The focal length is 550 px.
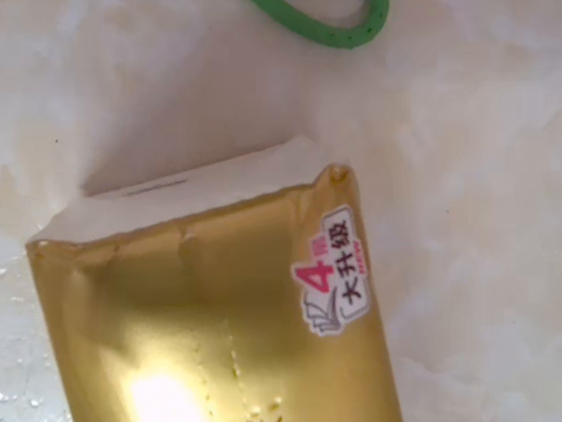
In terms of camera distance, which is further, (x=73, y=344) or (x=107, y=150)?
(x=107, y=150)

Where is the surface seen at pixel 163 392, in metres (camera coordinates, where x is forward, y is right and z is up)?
(0.125, -0.028, -0.039)

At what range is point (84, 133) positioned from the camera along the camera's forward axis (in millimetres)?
185

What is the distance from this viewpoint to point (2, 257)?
0.185 metres

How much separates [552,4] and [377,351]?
0.147m

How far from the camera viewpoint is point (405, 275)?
0.719ft

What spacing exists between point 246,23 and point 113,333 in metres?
0.115

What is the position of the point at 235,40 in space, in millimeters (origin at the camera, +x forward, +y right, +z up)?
(191, -17, 57)

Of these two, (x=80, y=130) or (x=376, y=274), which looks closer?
(x=80, y=130)

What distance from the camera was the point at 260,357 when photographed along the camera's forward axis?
127mm

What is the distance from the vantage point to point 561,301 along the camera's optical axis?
0.234 m

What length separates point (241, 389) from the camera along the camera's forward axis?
0.128 metres

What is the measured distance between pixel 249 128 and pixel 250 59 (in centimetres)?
2.3

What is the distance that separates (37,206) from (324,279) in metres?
0.112

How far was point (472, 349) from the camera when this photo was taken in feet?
0.753

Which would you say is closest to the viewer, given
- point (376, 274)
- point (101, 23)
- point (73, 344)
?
point (73, 344)

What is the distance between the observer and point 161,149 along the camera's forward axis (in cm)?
19.1

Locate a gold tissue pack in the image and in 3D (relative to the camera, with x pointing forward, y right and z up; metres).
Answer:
(226,380), at (0.127, -0.013, -0.036)
